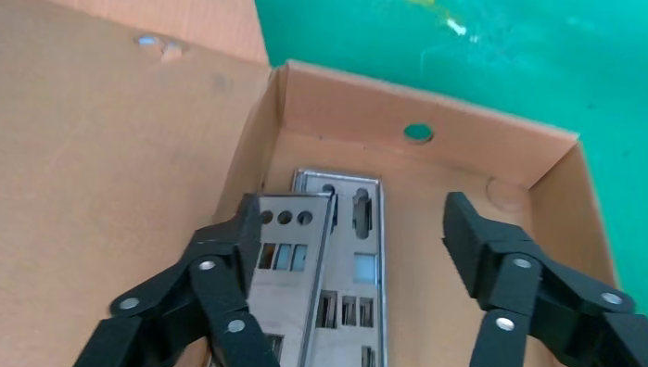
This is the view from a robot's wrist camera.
How far does the surface at x=495, y=16 lie from the point of view of this shot? Measure in centimeters. A rough figure will do.
37 centimeters
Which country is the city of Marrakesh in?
Morocco
Is it the case that the surface at x=475, y=92 is closer to the camera than the surface at x=614, y=12? Answer yes or no.
Yes
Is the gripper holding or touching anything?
The gripper's fingers are spread apart and nothing is held between them, though the left one is close to the metal pieces.
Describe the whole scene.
An open cardboard box sits on a bright green surface, with a flap spread out on the left. Inside it are overlapping silver metal pieces with round and rectangular cutouts. Two black gripper fingers with silver screws reach in from the bottom of the view.
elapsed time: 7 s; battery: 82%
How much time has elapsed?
The elapsed time is 7 seconds.
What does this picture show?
It shows a black two-fingered gripper over an open cardboard box with slotted metal parts inside.
Depth to the box floor at x=432, y=270, please. Measure in centimeters. A rough figure will do.
22 centimeters
